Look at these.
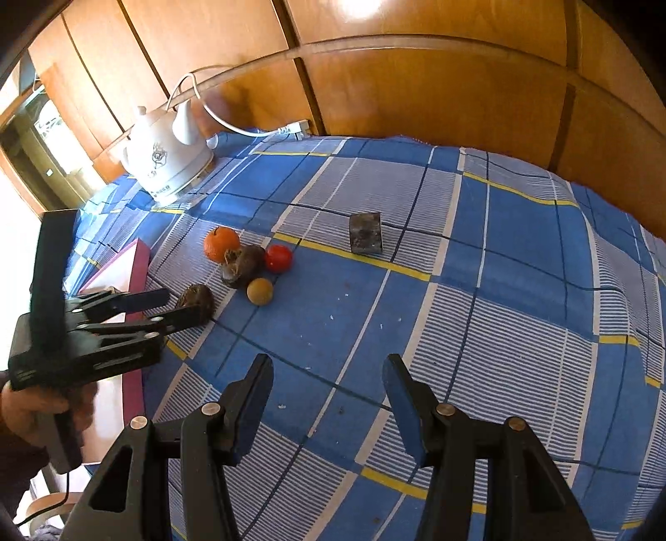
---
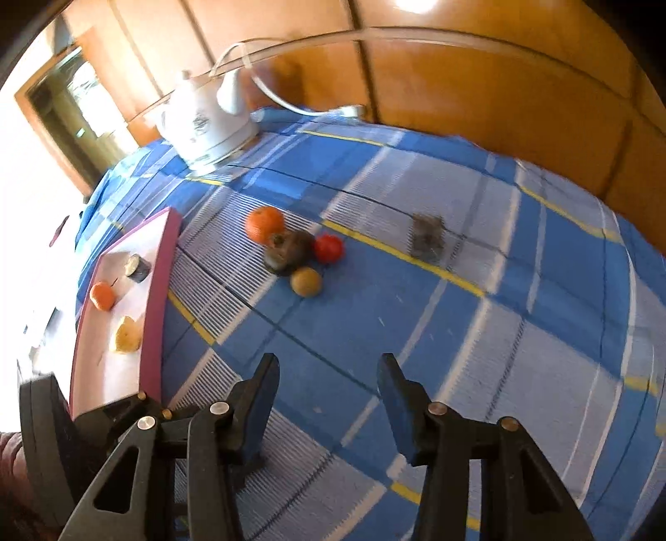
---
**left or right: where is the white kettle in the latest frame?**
Left.

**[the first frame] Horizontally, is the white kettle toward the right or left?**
Left.

